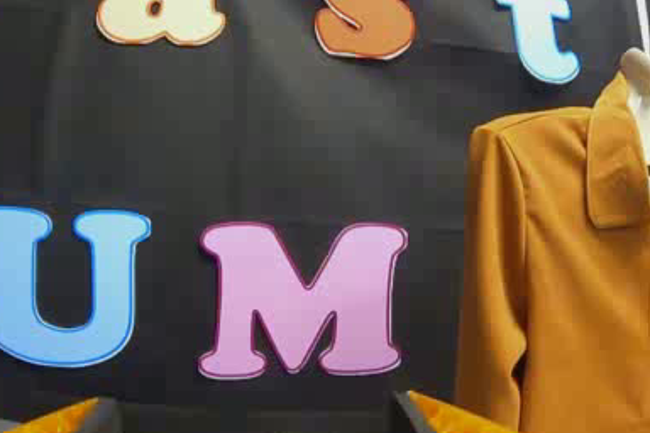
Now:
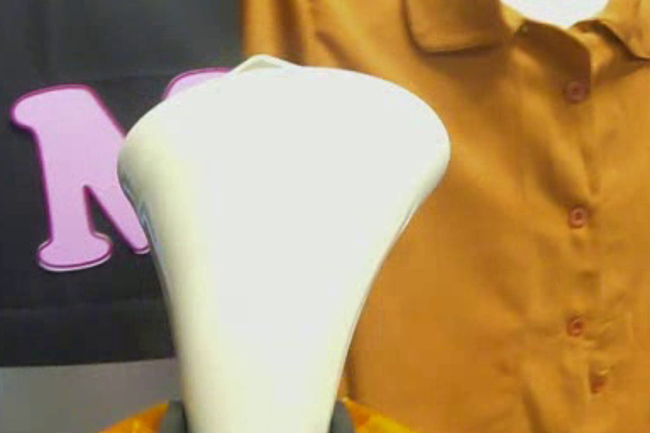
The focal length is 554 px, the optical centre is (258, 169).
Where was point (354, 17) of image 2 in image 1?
[552, 202]
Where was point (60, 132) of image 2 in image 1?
[241, 263]
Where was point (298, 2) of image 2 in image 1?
[517, 189]
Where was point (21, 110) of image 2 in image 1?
[210, 239]
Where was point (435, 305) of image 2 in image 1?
[582, 411]
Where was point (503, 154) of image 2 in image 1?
[638, 299]
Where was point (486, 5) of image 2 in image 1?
[639, 195]
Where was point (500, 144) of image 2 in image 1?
[637, 292]
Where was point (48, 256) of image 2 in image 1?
[208, 364]
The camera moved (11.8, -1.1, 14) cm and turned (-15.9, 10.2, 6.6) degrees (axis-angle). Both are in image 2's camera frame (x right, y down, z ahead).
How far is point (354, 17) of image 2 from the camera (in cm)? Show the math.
In image 1: (552, 202)
Lens distortion: too large to triangulate
Estimated depth ≈ 35.1 cm
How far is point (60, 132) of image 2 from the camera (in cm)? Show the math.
In image 1: (241, 263)
Lens distortion: too large to triangulate
Estimated depth ≈ 85.6 cm
